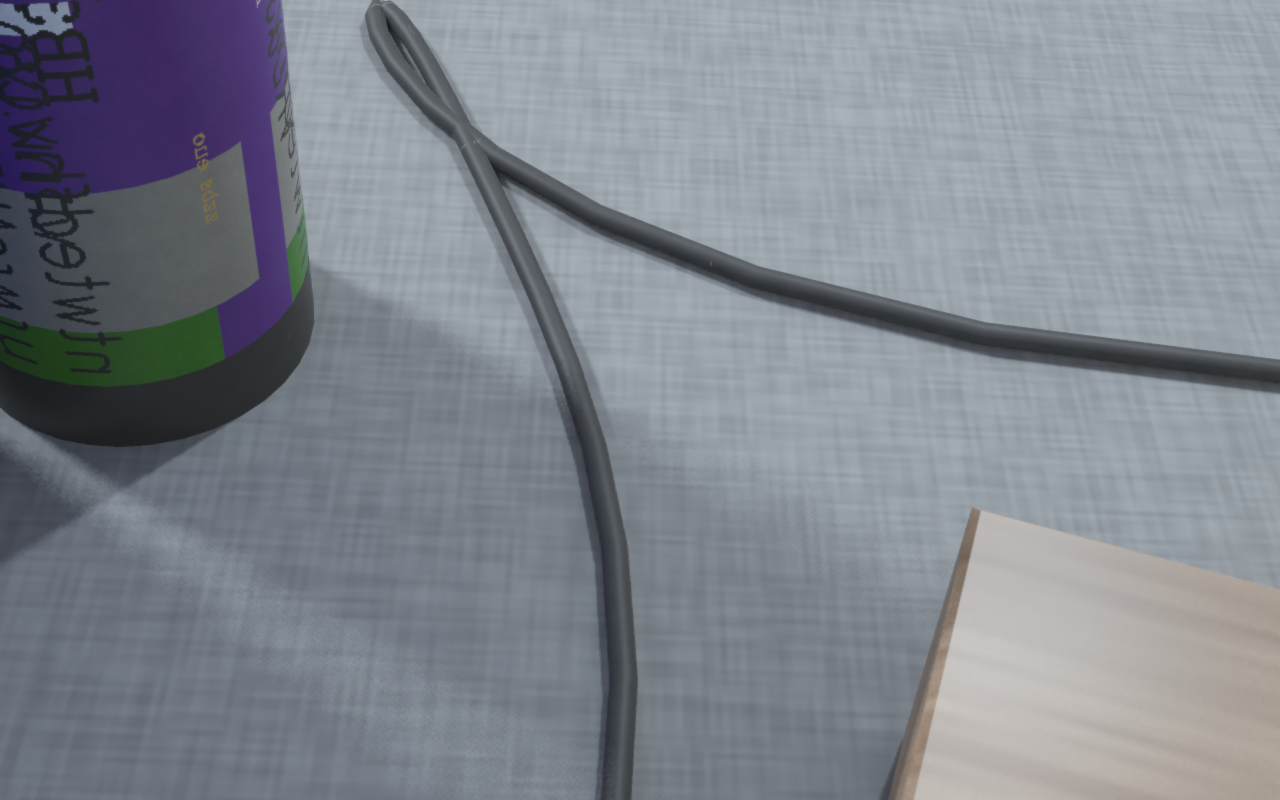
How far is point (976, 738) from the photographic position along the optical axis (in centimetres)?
20.5

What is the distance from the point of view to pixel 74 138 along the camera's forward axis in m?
0.25

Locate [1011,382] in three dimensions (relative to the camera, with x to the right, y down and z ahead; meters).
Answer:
(0.068, -0.003, 0.323)

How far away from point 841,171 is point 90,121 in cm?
16.3

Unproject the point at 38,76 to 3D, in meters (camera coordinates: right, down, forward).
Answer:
(-0.083, -0.045, 0.245)

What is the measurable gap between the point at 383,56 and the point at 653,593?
0.489ft

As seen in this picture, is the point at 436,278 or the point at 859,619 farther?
the point at 436,278

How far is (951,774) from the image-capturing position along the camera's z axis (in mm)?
201

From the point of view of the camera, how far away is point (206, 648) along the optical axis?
27.4cm

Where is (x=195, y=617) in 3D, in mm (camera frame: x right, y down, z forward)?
(-70, 34, 277)

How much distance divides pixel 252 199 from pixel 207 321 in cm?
2.2

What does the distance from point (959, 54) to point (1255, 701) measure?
0.705 feet

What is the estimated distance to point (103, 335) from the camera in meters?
0.28

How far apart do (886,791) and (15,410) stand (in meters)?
0.16

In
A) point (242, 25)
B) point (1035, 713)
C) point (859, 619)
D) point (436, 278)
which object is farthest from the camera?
point (436, 278)

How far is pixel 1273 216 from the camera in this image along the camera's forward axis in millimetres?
360

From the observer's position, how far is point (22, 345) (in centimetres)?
28.6

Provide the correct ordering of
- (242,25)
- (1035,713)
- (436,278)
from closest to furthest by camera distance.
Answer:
1. (1035,713)
2. (242,25)
3. (436,278)

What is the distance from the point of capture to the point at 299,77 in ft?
1.23

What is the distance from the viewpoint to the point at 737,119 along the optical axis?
37.3cm

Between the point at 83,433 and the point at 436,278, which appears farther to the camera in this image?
the point at 436,278

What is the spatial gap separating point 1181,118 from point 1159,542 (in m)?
0.12

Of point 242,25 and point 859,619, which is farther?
point 859,619
